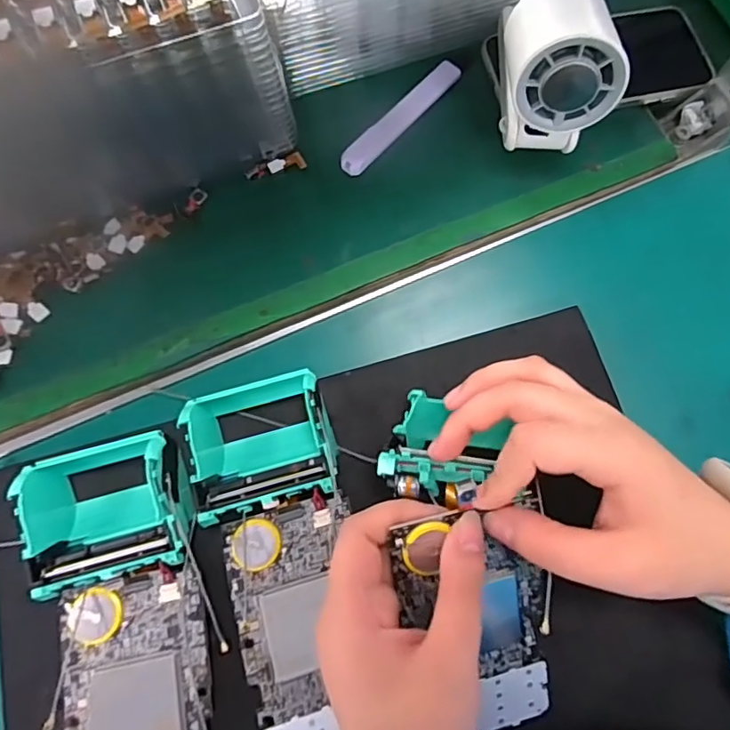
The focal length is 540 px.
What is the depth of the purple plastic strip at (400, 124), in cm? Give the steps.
Endpoints: (343, 171), (454, 64)
Real size ≈ 10.4 cm
Apparent size = sqrt((454 - 343)^2 + (171 - 64)^2) = 154 px
Depth = focal length * real size / apparent size = 540 * 10.4 / 154 = 36.5 cm
